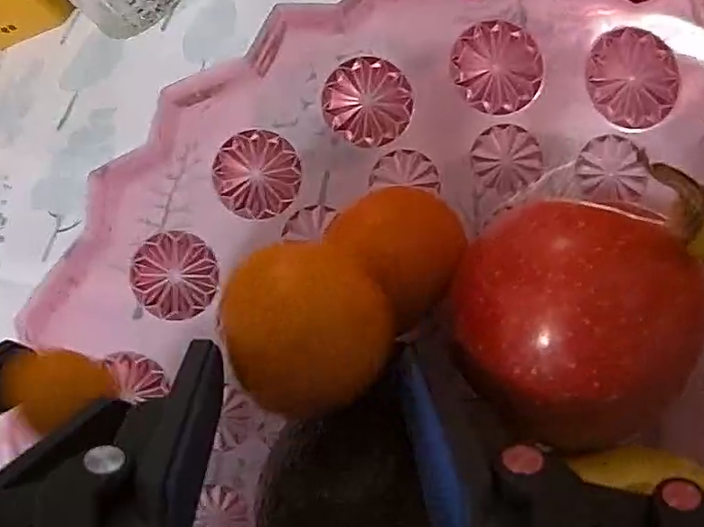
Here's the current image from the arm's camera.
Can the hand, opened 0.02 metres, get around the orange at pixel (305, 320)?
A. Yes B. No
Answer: B.
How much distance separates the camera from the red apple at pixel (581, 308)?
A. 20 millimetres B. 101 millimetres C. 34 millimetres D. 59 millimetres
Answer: B.
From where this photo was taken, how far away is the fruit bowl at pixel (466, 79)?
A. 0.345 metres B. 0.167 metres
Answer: B.
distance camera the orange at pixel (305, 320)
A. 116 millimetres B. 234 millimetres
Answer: A.
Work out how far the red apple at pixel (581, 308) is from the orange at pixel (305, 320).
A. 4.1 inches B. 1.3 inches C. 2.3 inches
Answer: C.
